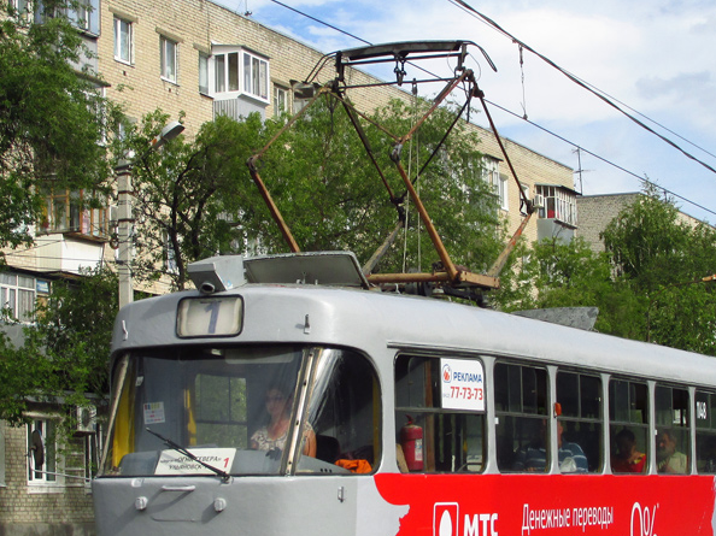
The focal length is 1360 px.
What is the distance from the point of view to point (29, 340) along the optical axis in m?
27.0

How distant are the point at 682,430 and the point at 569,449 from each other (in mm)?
2665

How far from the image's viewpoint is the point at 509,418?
999 cm

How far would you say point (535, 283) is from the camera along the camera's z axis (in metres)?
41.8

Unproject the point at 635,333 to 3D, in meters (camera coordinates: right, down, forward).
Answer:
(9.03, 2.11, 43.85)

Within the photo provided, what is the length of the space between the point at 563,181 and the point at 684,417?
173 feet

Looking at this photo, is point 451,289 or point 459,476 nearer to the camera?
point 459,476

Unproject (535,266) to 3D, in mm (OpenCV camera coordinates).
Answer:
(5431, -38, 41424)

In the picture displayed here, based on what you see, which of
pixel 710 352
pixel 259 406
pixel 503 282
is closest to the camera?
pixel 259 406

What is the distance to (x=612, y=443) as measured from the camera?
11.6m

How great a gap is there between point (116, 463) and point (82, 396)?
58.8 feet

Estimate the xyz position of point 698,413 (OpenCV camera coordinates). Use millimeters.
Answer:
(3414, 1460, 13474)

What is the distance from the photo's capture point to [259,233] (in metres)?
29.3

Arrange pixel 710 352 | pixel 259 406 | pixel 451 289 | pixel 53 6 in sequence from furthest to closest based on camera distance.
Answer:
pixel 710 352 > pixel 53 6 > pixel 451 289 > pixel 259 406

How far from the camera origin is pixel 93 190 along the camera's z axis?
27.3m

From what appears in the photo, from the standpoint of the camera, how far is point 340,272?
33.5ft

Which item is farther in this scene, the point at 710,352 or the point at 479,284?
the point at 710,352

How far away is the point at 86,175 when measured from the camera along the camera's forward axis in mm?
25829

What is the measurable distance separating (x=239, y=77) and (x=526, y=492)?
31.9 m

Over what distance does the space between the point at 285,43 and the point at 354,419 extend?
36.4 metres

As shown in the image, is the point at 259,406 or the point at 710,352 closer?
the point at 259,406

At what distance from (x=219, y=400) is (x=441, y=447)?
1.61m

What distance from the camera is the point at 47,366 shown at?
84.4ft
